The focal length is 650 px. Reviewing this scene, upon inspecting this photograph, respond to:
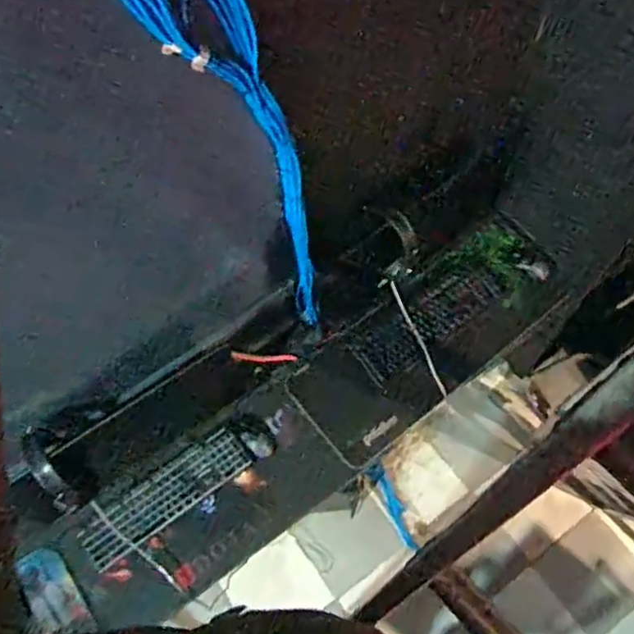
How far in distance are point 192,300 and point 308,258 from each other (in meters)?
0.307

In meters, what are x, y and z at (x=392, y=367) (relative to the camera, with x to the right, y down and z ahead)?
(0.194, 0.129, 1.676)

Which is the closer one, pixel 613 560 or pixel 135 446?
pixel 135 446

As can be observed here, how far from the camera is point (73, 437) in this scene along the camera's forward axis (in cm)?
128.3

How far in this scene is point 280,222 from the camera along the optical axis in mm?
1355

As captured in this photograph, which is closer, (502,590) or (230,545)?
(230,545)

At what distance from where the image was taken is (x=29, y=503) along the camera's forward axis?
1223 mm

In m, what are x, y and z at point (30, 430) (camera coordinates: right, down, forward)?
(-0.528, 0.209, 1.204)

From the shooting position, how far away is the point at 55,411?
122.5 centimetres

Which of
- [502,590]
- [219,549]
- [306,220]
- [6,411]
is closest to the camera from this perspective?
[6,411]

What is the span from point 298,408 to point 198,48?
990 mm

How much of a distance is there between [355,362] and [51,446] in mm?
758

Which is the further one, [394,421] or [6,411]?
[394,421]

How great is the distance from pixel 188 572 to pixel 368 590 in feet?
2.742

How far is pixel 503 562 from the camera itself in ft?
6.918

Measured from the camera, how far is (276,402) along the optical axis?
1.611m

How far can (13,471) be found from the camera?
118.6 cm

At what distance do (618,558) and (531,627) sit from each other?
1.432ft

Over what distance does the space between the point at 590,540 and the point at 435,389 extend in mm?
1142

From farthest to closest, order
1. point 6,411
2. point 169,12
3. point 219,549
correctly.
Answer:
1. point 219,549
2. point 6,411
3. point 169,12

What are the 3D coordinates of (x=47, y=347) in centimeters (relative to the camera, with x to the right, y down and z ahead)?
(-47.2, 5.3, 114.1)

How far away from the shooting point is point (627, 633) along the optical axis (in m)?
2.208

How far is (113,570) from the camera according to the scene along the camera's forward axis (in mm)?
1437
